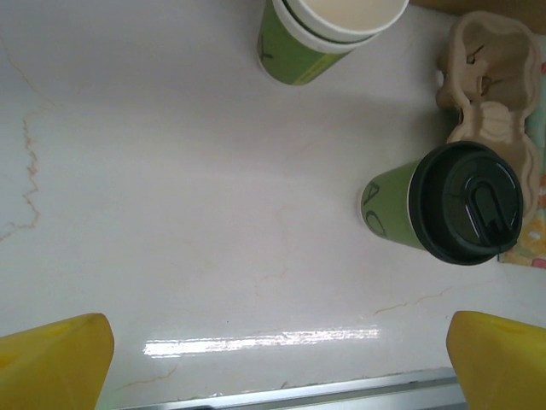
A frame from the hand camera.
Q1. Relative to the gripper's fingertips, what are the x, y and z of the black lid? Camera axes x right, y down, z forward; units cm.
A1. (12.6, -3.8, 12.8)

Q2. What translation, in cm, carries the fingertip point onto the lidless green cup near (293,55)? Express it along the camera axes: x right, y down, z forward.
A2. (1.3, -14.6, 15.6)

